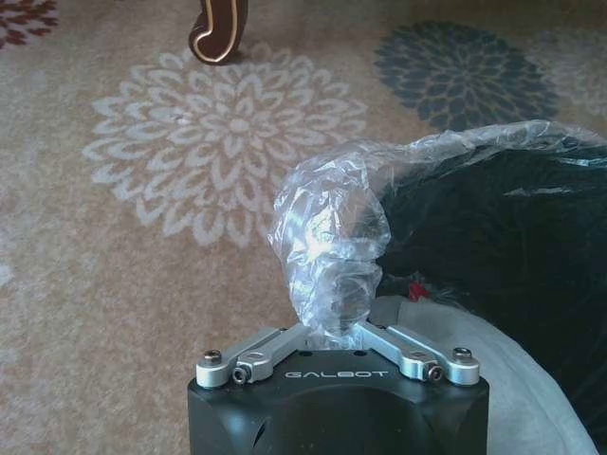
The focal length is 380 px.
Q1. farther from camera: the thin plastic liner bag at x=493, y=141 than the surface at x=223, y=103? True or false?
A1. False

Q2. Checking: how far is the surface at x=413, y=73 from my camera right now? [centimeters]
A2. 72.1cm

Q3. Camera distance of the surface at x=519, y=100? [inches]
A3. 28.4in

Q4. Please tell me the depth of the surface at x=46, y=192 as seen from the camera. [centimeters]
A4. 49.3cm

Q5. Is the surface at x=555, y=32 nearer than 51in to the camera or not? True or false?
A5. True

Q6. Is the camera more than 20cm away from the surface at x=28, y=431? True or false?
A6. True

